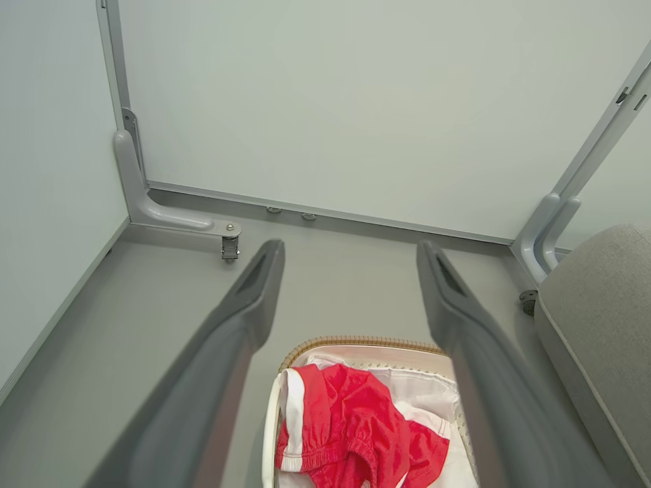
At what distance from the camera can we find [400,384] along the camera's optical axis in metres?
0.497

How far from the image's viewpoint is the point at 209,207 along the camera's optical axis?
0.820 metres

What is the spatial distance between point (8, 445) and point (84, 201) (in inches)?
13.21

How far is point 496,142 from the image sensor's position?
2.265 ft

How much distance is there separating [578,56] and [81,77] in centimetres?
83.1

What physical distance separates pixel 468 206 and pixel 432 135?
22.1 centimetres

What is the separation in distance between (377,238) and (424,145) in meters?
0.277

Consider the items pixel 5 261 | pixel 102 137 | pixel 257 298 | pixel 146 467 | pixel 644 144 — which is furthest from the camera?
pixel 644 144

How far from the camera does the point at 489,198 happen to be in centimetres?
78.2

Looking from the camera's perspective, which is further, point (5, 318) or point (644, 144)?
point (644, 144)

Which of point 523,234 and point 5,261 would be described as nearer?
point 5,261

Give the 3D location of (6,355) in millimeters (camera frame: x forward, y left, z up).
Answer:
(391, 376, -132)

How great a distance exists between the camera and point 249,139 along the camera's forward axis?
0.683 metres

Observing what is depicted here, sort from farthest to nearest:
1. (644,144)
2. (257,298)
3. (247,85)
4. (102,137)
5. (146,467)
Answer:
1. (644,144)
2. (247,85)
3. (102,137)
4. (257,298)
5. (146,467)

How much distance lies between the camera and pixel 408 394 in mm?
503

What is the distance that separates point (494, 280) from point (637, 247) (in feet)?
1.178

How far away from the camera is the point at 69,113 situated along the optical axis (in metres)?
0.427

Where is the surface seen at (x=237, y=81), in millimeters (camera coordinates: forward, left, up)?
(609, 162, 303)

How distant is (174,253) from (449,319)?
72.2 cm

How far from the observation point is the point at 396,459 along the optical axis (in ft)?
1.302

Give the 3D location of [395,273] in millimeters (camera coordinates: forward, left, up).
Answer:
(790, -170, -70)

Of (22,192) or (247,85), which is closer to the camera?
(22,192)

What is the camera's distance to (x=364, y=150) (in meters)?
0.701
